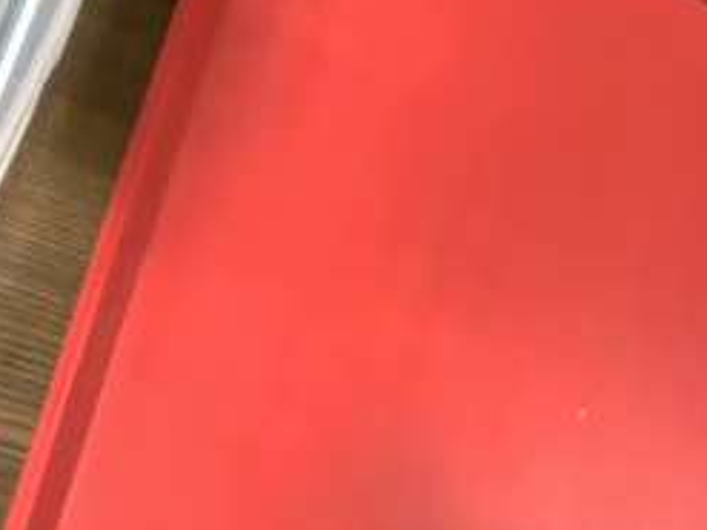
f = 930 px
* **sensor-to-spot at (221, 497) distance:** 0.269 m.
* **sensor-to-spot at (204, 482) distance:** 0.267 m.
* **lens-to-spot at (150, 116) distance:** 0.263 m.
* **the spot at (75, 227) depth:** 0.263 m.
* **the spot at (150, 330) compared to the spot at (688, 482), nearer:** The spot at (150, 330).
* **estimated depth of the spot at (247, 15):** 0.285 m.
